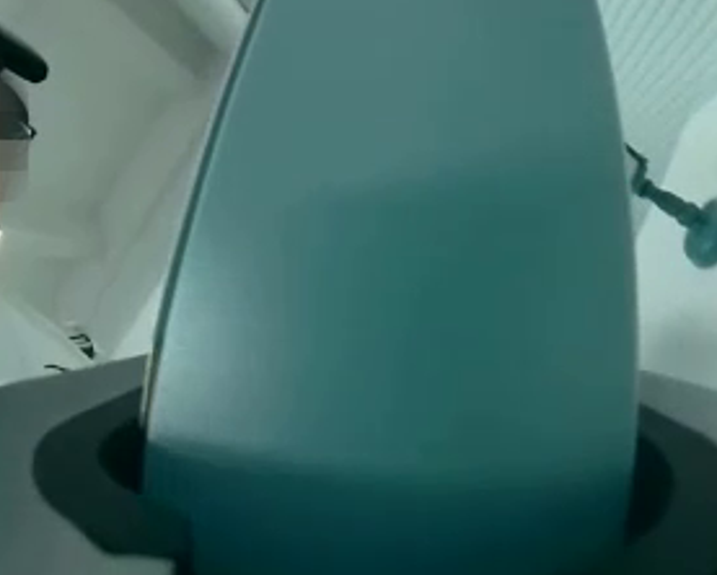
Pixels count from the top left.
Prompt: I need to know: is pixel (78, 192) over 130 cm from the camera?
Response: yes

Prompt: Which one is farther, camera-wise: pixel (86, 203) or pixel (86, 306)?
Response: pixel (86, 306)

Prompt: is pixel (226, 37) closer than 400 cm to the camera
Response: yes

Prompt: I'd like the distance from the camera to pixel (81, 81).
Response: 189 cm

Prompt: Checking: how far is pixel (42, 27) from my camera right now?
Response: 144 cm

